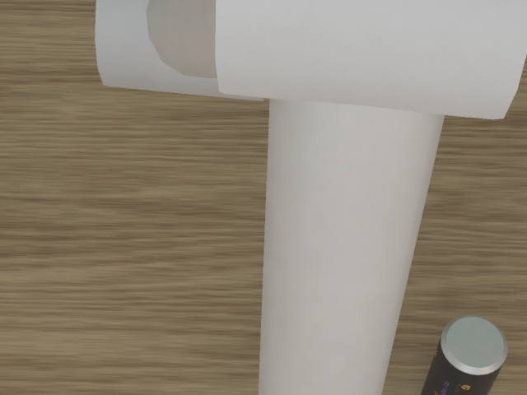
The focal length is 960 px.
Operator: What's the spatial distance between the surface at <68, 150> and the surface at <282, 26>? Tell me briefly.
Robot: The distance separating the surface at <68, 150> and the surface at <282, 26> is roughly 75.7 centimetres.
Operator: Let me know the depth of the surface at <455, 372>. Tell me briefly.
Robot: The surface at <455, 372> lies at roughly 75.8 centimetres from the camera.
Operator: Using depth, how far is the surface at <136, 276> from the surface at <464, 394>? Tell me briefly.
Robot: The surface at <136, 276> and the surface at <464, 394> sit about 34.4 centimetres from each other.
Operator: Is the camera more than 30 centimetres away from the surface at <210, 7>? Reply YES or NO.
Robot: YES
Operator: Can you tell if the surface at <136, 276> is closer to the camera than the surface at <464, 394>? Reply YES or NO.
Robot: NO
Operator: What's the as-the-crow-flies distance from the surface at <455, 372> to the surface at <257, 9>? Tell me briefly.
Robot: The surface at <455, 372> and the surface at <257, 9> sit about 51.3 centimetres from each other.
